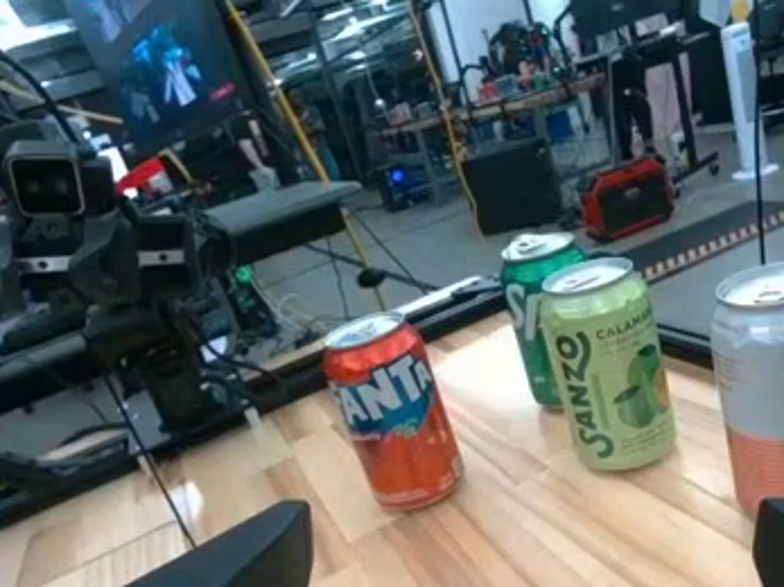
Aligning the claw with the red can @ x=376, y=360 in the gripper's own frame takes 7 cm left and 8 cm down.
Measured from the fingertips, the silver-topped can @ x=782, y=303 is 25 cm away.
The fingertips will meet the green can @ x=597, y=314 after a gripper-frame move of 6 cm right, 4 cm down and 31 cm forward.
